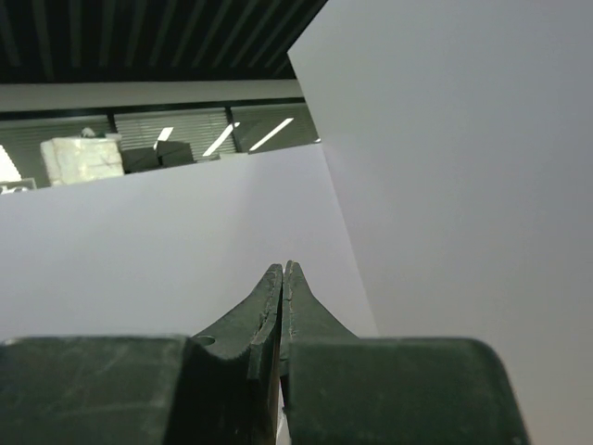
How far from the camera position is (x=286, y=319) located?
88 millimetres

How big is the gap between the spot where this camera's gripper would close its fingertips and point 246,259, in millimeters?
707

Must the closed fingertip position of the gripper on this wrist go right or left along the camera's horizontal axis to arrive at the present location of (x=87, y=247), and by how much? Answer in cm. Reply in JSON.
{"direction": "left", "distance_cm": 40.7}

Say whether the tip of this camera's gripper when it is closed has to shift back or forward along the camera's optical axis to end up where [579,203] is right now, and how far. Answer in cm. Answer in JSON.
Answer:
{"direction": "forward", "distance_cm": 36.4}

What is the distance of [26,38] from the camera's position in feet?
8.92

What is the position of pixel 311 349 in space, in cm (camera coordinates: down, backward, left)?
(1.1, -3.3, -0.1)

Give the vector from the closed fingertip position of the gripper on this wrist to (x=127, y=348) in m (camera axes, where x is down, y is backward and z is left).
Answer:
(-0.008, 0.116, 0.011)

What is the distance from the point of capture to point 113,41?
9.810ft

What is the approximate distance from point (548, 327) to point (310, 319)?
67.2cm

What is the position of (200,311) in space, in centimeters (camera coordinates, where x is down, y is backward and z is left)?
(18.5, -78.1, 20.9)

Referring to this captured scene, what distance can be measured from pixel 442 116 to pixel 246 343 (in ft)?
2.23

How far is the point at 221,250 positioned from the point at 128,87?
3.33 metres

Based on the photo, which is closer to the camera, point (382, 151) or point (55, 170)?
point (382, 151)

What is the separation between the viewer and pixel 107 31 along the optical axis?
2.86m

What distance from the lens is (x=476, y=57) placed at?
0.58 meters

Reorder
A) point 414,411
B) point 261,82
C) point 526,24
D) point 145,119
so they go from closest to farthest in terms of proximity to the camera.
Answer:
point 414,411
point 526,24
point 145,119
point 261,82

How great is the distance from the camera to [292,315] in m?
0.09

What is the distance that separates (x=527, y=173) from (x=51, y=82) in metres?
3.87

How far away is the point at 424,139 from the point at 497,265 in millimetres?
266

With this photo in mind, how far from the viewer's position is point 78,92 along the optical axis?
328.0cm

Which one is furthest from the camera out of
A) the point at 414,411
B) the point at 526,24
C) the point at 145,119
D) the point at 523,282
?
the point at 145,119

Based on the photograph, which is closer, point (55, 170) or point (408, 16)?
point (408, 16)

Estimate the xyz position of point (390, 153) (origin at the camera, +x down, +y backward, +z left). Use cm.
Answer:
(-15.3, -78.0, -19.6)

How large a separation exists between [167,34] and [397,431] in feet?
11.91

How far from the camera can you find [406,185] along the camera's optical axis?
76.6 centimetres

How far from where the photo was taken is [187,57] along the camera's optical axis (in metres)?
3.41
